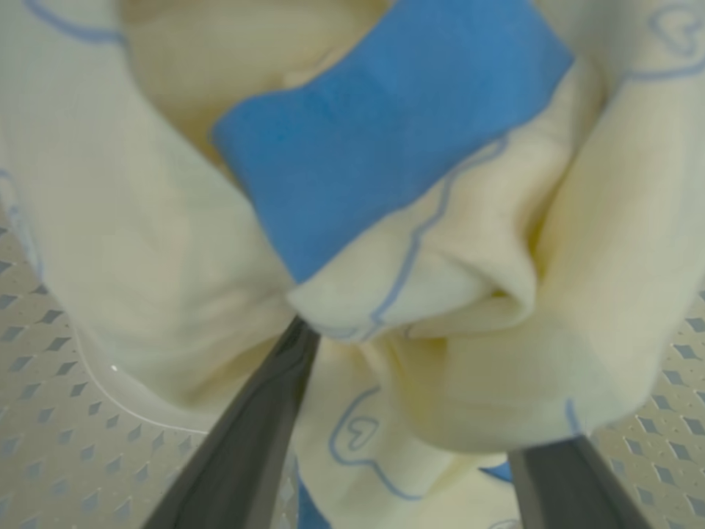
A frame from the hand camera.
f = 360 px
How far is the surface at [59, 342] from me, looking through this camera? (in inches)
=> 6.7 in from the camera.
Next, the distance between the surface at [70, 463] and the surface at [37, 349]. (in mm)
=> Just about 68 mm.
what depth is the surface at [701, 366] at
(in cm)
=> I'd say 20.7 cm.
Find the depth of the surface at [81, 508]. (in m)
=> Depth: 0.197 m.
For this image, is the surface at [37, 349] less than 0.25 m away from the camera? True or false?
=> True.
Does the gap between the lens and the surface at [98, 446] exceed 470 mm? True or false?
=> False.
